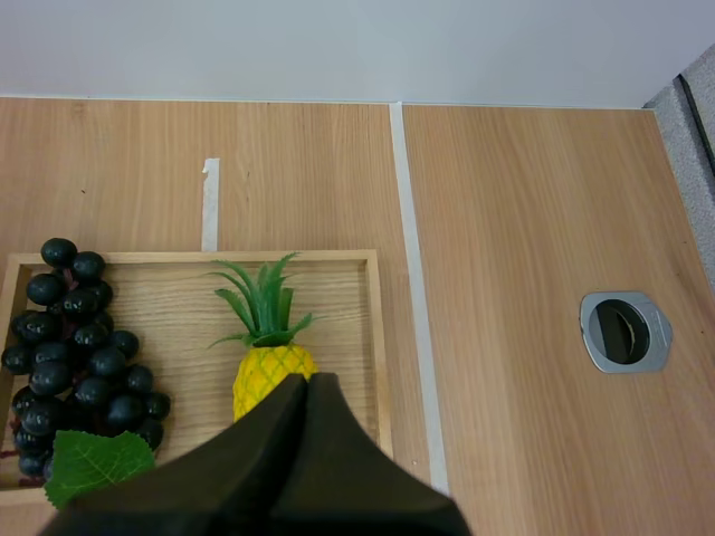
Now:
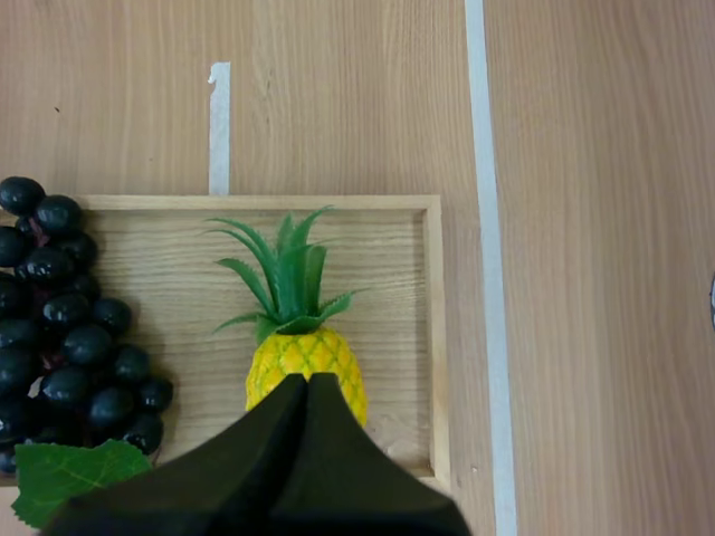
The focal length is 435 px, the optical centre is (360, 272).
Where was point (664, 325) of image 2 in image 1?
[549, 343]
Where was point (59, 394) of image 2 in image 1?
[87, 397]
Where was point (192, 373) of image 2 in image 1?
[185, 391]
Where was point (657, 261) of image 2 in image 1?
[539, 296]
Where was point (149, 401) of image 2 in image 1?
[151, 411]
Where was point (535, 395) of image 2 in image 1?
[458, 401]
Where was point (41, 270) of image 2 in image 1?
[74, 306]
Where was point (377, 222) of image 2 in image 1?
[331, 271]
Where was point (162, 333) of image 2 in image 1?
[161, 359]
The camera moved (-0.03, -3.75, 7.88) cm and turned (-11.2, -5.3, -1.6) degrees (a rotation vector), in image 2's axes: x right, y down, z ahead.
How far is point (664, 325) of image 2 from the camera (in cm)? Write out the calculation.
Same point in image 1: (549, 343)
Lens distortion: small
Corrected for the turn = (549, 343) rotated by (11.2, 5.3, 1.6) degrees = (595, 265)
Shift in x = 595 - 664 = -69 px
Pixels from centre = 595 - 360 = 235 px
Depth = (focal length · move right - pixels from centre · move ahead) / shift = (435 · (-0.03) - 235 · 7.88) / (-69) = (-13.05 - 1851.8) / (-69) = -1864.85 / (-69) = 27.0 cm
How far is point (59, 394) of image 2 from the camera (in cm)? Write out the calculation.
Same point in image 1: (87, 397)
Lens distortion: small
Corrected for the turn = (87, 397) rotated by (11.2, 5.3, 1.6) degrees = (146, 298)
Shift in y = 298 - 394 = -96 px
Pixels from centre = 298 - 272 = 26 px
Depth = (focal length · move down - pixels from centre · move ahead) / shift = (435 · (-3.75) - 26 · 7.88) / (-96) = (-1631.25 - 204.88) / (-96) = -1836.13 / (-96) = 19.1 cm
